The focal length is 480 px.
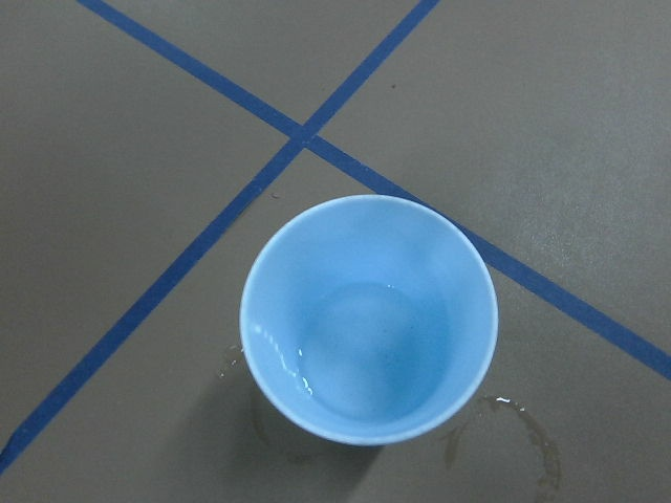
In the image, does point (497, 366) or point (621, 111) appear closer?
point (497, 366)

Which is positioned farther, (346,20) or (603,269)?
(346,20)

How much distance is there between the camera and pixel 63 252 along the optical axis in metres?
0.252

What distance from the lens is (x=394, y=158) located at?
0.261 metres

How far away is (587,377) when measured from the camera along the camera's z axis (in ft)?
0.704

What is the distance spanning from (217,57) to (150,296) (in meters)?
0.152

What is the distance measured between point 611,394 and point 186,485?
0.621 feet

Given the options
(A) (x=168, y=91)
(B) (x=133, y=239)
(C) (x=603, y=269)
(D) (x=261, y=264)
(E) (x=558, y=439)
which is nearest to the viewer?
(D) (x=261, y=264)

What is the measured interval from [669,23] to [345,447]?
0.994 feet

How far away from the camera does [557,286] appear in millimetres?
231

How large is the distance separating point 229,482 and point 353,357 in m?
0.075

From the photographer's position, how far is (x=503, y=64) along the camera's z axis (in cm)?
28.1

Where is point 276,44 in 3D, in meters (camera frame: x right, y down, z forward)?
(-0.036, -0.126, 0.296)

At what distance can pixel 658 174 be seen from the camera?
0.249 metres

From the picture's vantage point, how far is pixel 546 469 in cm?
20.2

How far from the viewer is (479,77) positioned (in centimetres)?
27.8

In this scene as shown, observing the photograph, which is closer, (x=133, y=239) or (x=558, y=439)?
(x=558, y=439)

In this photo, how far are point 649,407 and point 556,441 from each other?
1.74 inches

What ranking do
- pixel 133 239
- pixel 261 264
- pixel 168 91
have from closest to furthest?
pixel 261 264 < pixel 133 239 < pixel 168 91

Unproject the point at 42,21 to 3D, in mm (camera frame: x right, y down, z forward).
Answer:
(-192, -150, 315)

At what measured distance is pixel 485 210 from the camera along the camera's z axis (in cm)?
24.8

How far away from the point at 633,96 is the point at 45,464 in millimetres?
349

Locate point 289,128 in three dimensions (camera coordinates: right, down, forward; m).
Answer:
(-0.026, -0.069, 0.273)
